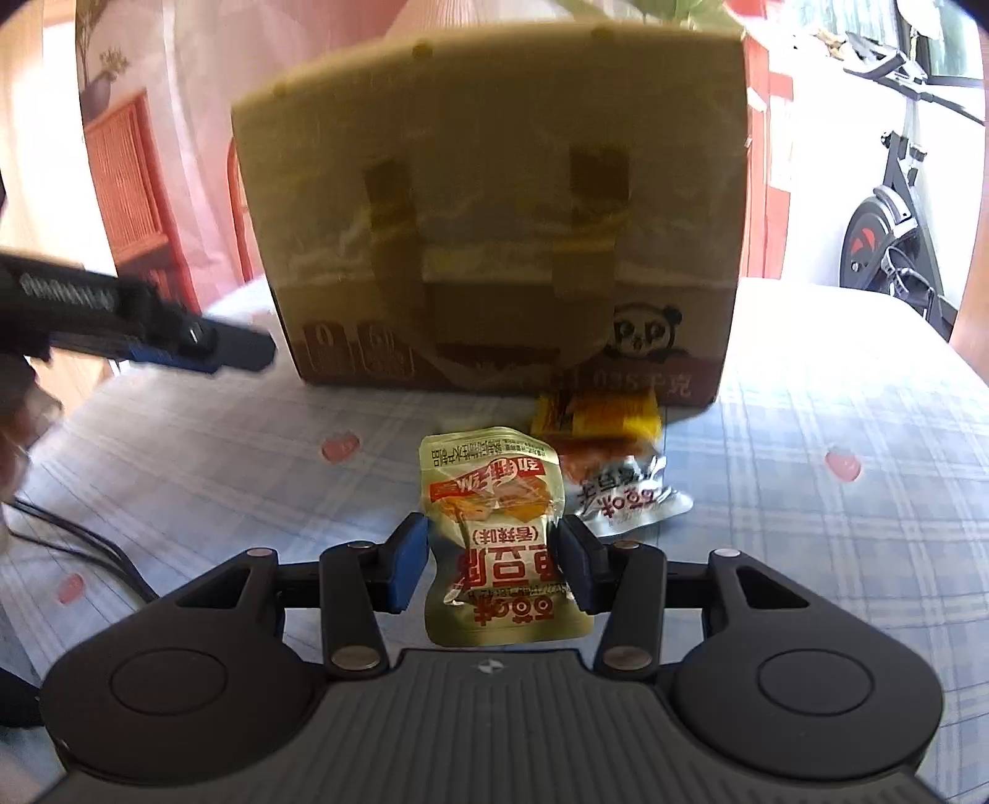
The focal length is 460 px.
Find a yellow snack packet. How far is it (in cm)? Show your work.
Position in the image: (564, 414)
Edges: (536, 411), (660, 416)
Apparent size = sqrt((660 - 536)^2 + (416 - 411)^2) = 124 px
Actual size ≈ 6.9 cm
Depth = focal length * actual size / apparent size = 460 * 6.9 / 124 = 25.6 cm
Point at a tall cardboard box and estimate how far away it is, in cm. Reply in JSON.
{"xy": [502, 208], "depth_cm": 21.5}
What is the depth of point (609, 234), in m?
0.21
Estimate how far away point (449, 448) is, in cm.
16.2
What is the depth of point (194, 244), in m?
0.64
